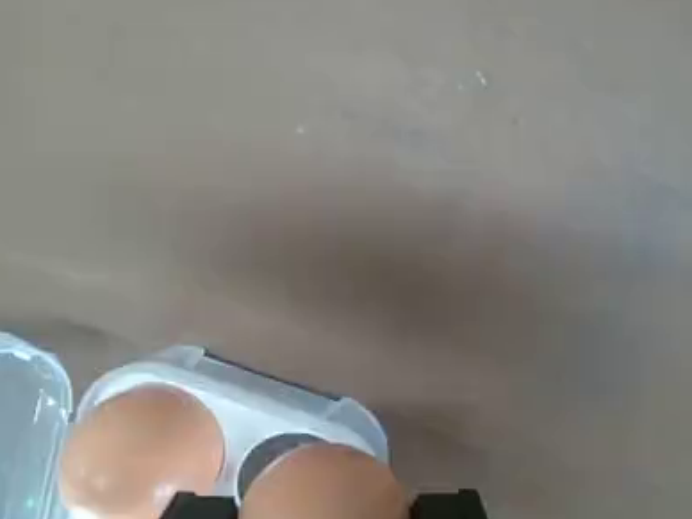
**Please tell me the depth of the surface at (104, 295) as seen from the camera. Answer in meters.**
0.25 m

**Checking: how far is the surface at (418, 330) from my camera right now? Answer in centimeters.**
24 cm

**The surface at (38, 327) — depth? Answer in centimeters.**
26 cm

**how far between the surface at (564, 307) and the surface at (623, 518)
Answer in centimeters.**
8 cm

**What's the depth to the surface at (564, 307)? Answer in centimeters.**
23 cm

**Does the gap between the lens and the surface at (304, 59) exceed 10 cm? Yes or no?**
Yes

